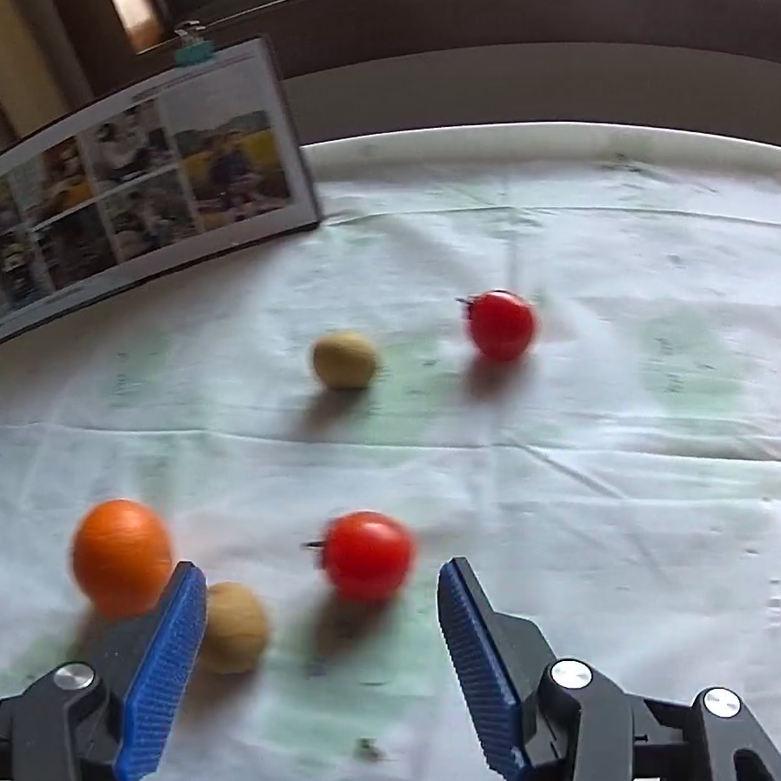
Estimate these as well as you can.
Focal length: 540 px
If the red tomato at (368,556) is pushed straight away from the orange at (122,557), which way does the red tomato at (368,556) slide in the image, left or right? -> right
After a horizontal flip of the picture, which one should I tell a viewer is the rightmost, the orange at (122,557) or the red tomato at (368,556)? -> the orange
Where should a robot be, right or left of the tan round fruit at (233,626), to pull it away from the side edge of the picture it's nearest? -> right
